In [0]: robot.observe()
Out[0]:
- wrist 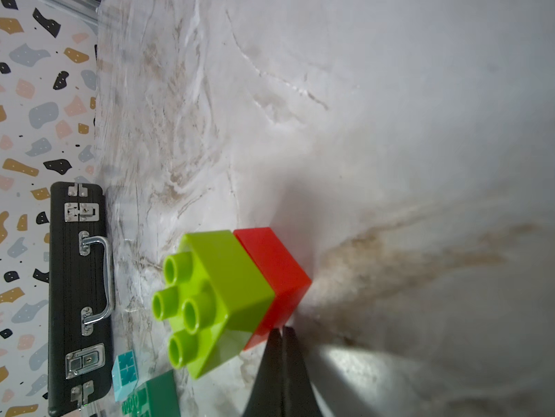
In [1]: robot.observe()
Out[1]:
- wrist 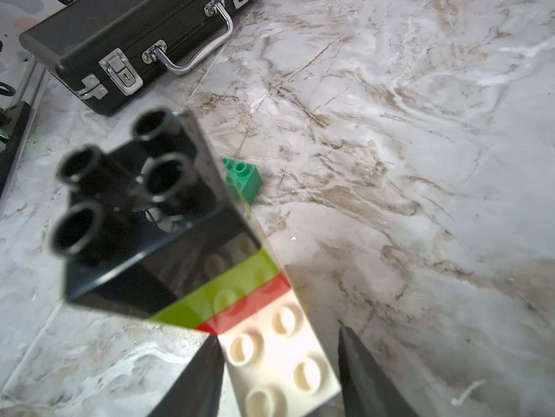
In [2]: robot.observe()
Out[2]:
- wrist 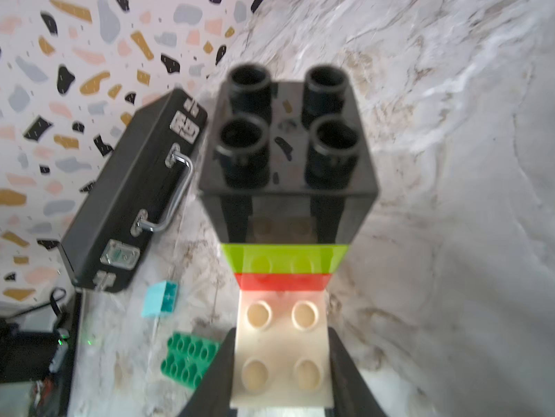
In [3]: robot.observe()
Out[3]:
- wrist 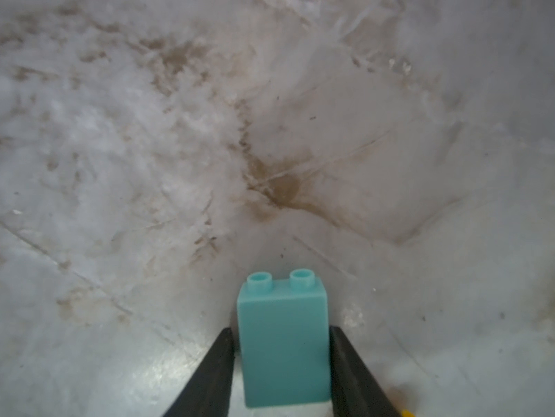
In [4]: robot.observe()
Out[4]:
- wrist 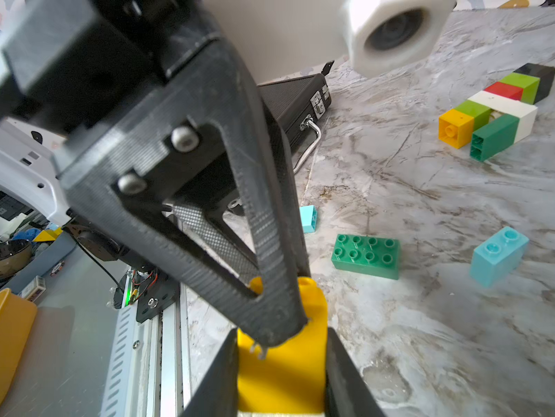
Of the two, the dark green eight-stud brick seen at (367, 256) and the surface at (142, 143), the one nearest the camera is the surface at (142, 143).
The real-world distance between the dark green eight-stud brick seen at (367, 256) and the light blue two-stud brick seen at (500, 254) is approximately 10 cm.
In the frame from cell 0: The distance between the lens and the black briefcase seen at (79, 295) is 33 cm.
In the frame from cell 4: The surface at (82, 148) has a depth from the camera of 7 cm.
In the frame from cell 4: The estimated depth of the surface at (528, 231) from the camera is 20 cm.
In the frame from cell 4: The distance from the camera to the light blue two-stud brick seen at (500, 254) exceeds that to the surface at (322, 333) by 9 cm.
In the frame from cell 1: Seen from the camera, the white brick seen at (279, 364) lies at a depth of 8 cm.
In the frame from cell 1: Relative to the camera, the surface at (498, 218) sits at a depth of 14 cm.
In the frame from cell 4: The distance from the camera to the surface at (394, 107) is 39 cm.
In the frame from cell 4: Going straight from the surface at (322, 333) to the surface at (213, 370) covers 4 cm.
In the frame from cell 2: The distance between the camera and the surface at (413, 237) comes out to 14 cm.
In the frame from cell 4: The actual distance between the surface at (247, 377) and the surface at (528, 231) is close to 26 cm.
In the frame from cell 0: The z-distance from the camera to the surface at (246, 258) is 8 cm.
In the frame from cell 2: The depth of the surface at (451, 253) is 13 cm.
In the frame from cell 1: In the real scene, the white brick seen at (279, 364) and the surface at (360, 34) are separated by 31 cm, point to point.
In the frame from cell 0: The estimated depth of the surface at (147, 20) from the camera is 25 cm.
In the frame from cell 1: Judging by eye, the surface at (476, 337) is 11 cm from the camera.
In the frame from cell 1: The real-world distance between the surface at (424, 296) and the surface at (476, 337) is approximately 3 cm.
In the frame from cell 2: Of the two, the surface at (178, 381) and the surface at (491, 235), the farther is the surface at (178, 381).
